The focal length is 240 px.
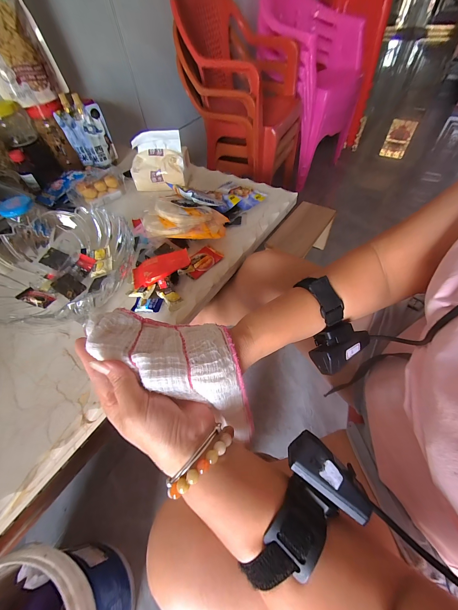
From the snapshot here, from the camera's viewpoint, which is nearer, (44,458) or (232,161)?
(44,458)

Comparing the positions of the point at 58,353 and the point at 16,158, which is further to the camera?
the point at 16,158

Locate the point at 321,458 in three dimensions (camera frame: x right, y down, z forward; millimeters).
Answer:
(79, 130, 204)

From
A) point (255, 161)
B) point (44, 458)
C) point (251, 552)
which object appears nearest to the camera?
point (251, 552)

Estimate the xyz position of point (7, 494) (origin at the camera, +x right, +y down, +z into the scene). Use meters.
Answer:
(-0.240, 0.205, 0.260)

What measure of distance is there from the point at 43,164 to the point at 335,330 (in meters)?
0.830

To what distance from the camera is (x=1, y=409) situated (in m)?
0.320

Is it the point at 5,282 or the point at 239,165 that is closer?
the point at 5,282

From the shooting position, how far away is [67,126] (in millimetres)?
617

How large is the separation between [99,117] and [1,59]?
19.5cm

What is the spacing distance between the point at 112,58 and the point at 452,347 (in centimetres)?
130.3

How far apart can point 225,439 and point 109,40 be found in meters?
1.253

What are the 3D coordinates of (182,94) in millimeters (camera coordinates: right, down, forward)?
(-214, -967, 1105)

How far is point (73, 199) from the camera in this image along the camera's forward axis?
0.570m

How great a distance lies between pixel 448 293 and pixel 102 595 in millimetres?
689

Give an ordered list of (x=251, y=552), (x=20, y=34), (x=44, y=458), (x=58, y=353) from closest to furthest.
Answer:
1. (x=251, y=552)
2. (x=44, y=458)
3. (x=58, y=353)
4. (x=20, y=34)

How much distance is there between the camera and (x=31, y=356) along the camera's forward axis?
1.188 ft

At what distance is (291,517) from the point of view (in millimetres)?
183

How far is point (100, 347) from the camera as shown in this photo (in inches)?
8.37

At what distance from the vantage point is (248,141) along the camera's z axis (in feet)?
3.027

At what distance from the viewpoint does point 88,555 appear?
475 mm

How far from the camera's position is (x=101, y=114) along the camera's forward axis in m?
0.631

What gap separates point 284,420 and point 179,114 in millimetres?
1450
